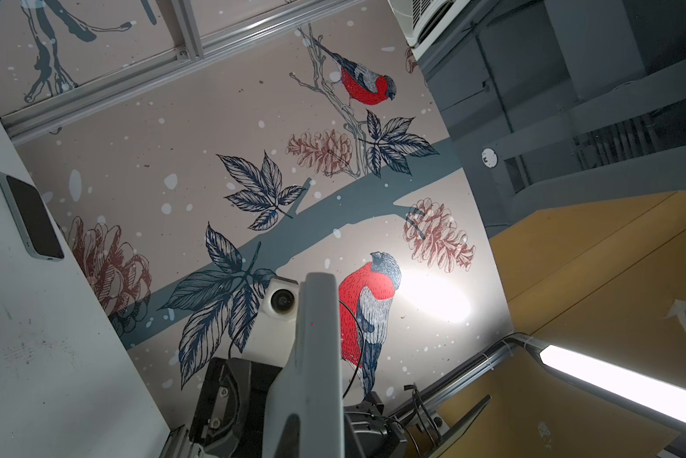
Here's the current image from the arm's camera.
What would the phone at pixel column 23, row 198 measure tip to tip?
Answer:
5.9 in
